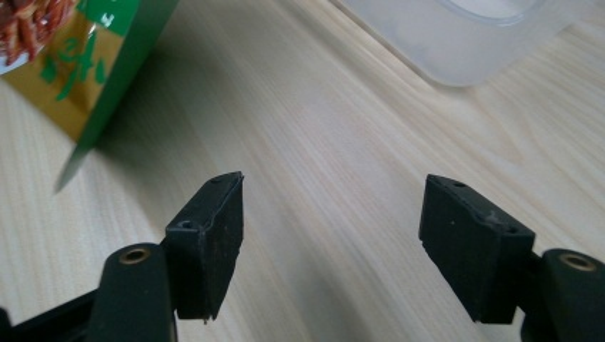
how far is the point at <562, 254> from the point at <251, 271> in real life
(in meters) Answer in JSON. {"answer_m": 0.107}
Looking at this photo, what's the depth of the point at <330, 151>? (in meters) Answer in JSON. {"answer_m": 0.161}
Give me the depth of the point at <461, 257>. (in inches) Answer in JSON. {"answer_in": 3.1}
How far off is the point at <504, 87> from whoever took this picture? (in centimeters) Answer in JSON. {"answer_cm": 18.1}
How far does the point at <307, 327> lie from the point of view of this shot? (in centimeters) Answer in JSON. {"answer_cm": 12.3}
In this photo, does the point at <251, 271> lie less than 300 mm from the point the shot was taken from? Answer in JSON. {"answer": true}
